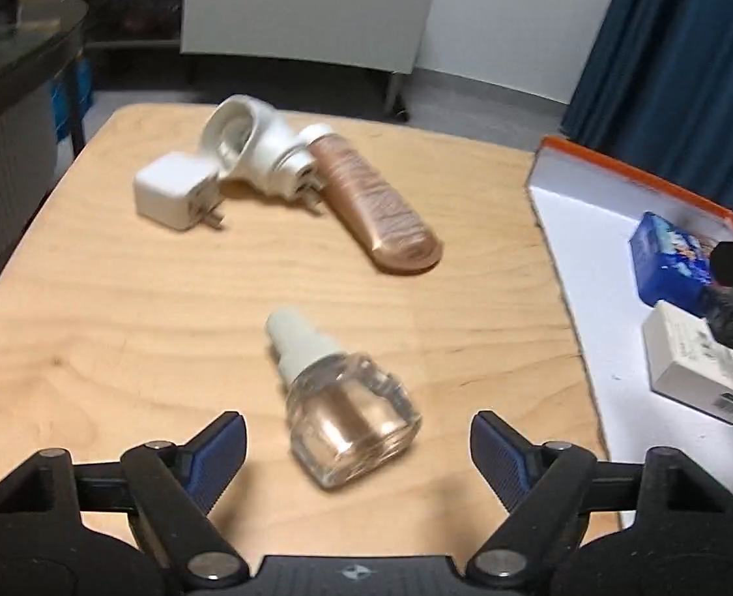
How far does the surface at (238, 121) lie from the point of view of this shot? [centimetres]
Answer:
~27.7 centimetres
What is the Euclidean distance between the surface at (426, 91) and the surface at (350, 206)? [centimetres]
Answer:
~154.6 centimetres
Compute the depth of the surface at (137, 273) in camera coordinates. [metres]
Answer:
~0.237 metres
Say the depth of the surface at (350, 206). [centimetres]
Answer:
~28.9 centimetres
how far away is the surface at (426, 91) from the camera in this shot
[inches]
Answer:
~65.0 inches
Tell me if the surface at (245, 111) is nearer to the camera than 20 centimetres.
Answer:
Nope
